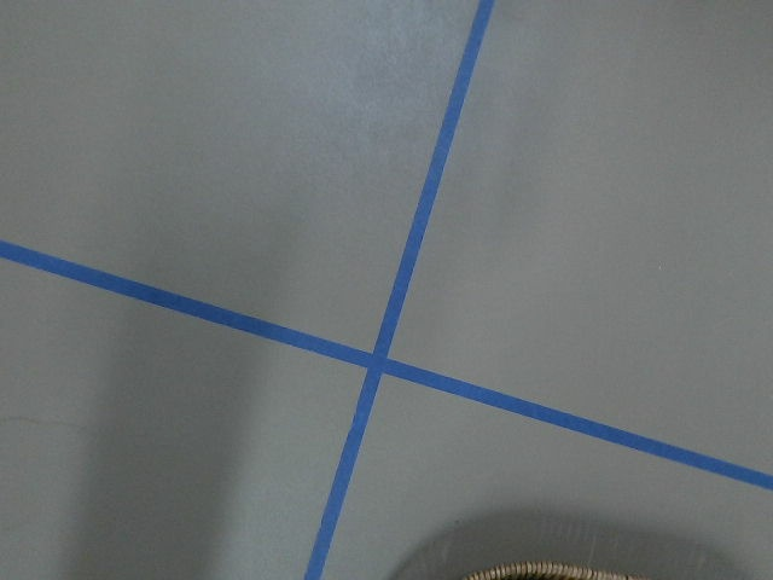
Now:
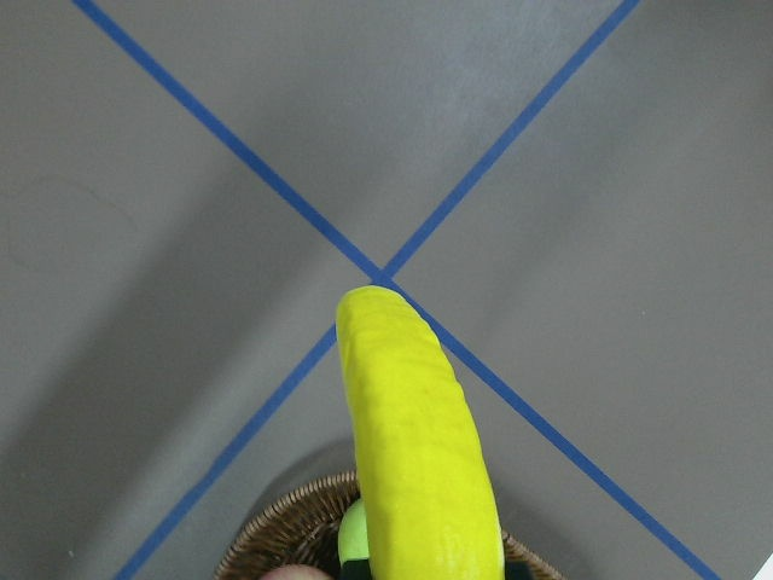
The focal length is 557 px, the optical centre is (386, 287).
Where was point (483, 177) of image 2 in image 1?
[434, 206]
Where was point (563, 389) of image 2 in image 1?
[616, 386]
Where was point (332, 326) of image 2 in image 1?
[348, 434]
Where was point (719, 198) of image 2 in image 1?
[682, 116]
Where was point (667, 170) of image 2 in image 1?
[617, 112]
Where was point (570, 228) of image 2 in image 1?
[547, 218]
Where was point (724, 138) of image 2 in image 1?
[658, 53]
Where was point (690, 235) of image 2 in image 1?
[670, 167]
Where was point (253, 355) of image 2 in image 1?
[279, 507]
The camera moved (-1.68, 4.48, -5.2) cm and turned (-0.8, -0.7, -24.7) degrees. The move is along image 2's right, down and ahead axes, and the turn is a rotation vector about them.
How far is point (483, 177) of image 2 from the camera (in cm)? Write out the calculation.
Same point in image 1: (434, 206)
Lens distortion: small
Corrected for the turn = (434, 206) rotated by (0.8, 0.7, 24.7) degrees = (472, 227)
Shift in y = 227 - 177 = 50 px
Pixels from centre = 227 - 287 = -60 px
Depth = (focal length * move down - pixels from centre * move ahead) / shift = (557 * 4.48 - (-60) * (-5.2)) / 50 = (2495.36 - 312) / 50 = 2183.36 / 50 = 43.7 cm
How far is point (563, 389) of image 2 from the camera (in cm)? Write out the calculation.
Same point in image 1: (616, 386)
Lens distortion: small
Corrected for the turn = (616, 386) rotated by (0.8, 0.7, 24.7) degrees = (562, 467)
Shift in y = 467 - 389 = 78 px
Pixels from centre = 467 - 287 = 180 px
Depth = (focal length * move down - pixels from centre * move ahead) / shift = (557 * 4.48 - 180 * (-5.2)) / 78 = (2495.36 - (-936)) / 78 = 3431.36 / 78 = 44.0 cm
